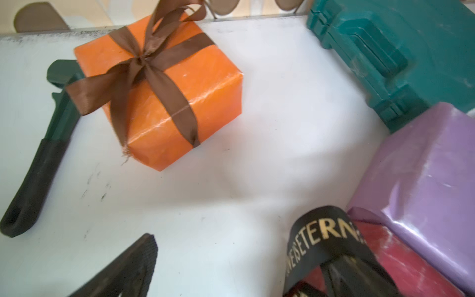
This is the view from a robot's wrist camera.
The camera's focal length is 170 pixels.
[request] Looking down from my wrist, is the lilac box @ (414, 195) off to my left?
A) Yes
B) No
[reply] B)
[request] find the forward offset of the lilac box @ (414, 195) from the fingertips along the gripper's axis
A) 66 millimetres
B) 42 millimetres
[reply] B)
